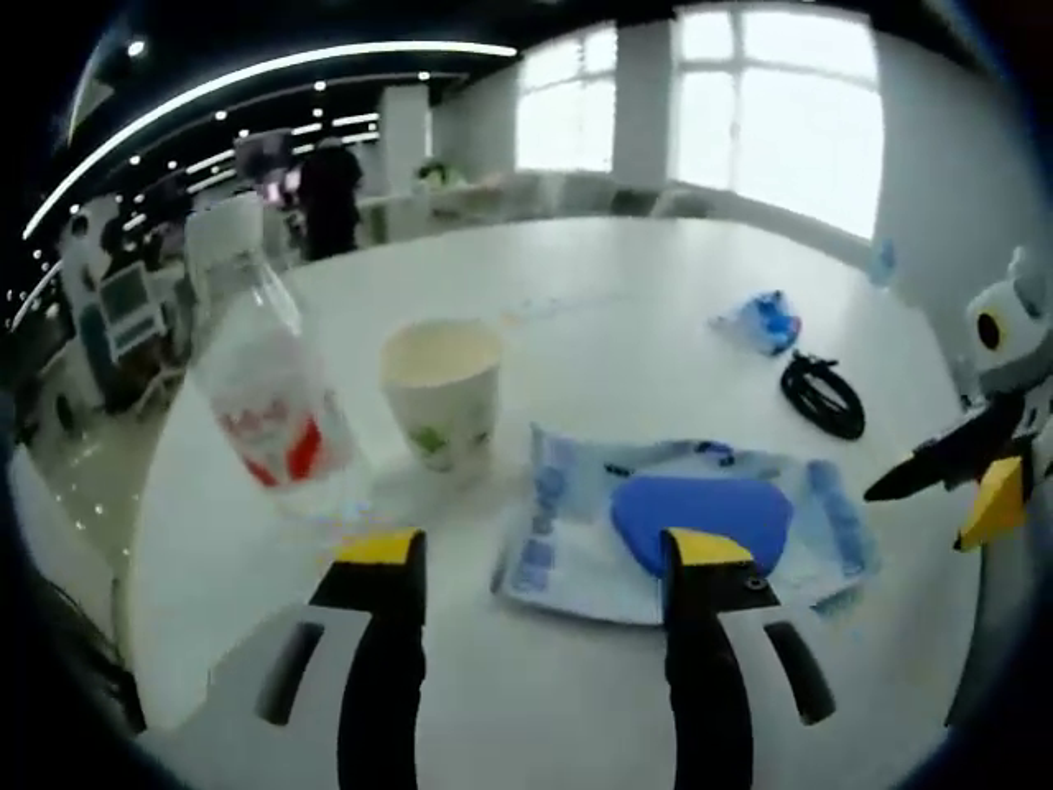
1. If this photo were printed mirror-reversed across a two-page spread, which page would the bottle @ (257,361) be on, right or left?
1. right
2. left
1. right
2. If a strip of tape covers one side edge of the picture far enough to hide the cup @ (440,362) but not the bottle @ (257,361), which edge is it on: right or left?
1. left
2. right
2. right
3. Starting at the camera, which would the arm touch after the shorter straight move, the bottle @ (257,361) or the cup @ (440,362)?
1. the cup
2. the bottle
2. the bottle
